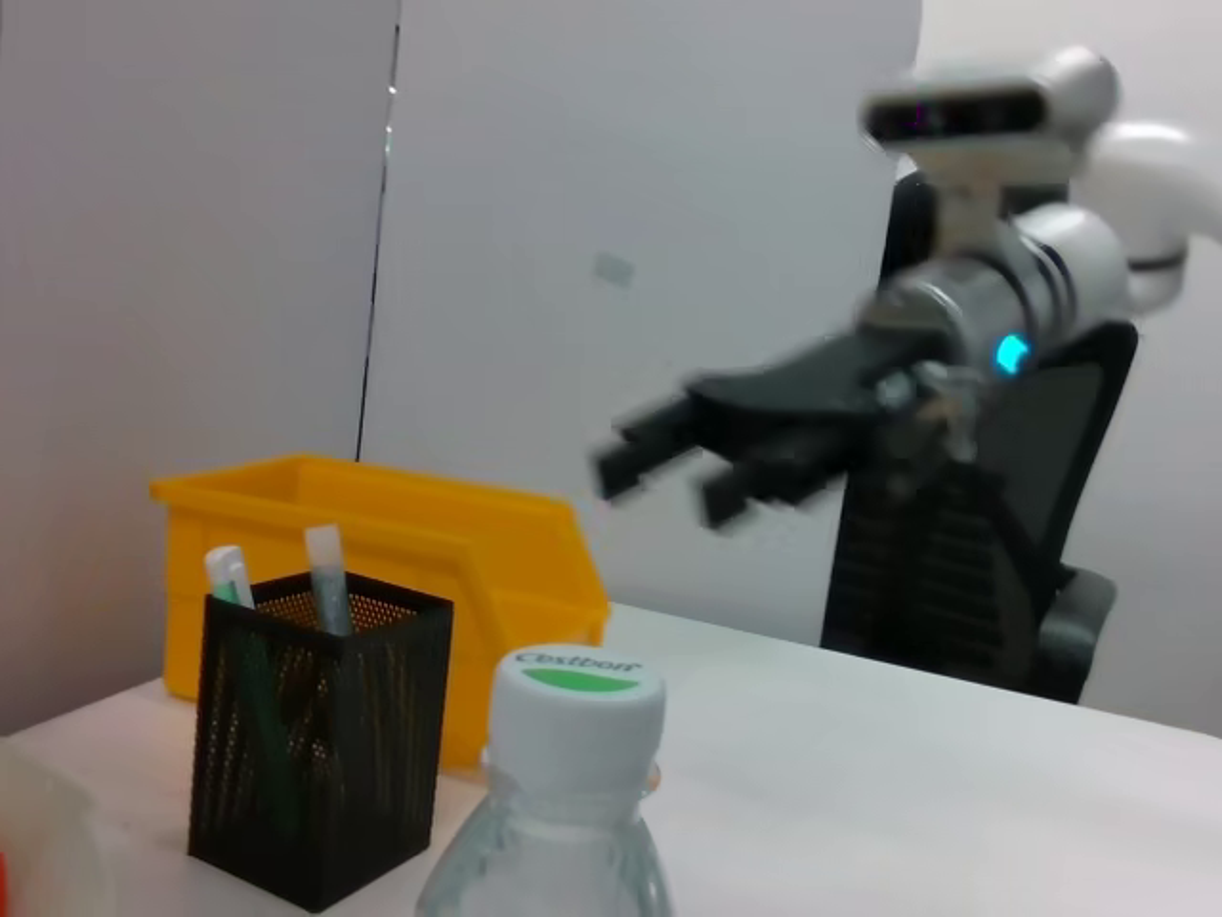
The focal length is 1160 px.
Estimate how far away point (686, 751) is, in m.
0.641
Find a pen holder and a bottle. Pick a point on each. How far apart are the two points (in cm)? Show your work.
Pen holder: at (316, 767), depth ≈ 44.0 cm
Bottle: at (564, 805), depth ≈ 19.8 cm
Offset in the image plane ≈ 11.5 cm
Depth offset = 44.0 − 19.8 = 24.2 cm
Distance = √(offset in the image plane² + depth offset²) = √(11.5² + 24.2²) = 26.8 cm
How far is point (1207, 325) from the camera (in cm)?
215.6
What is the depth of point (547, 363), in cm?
94.8
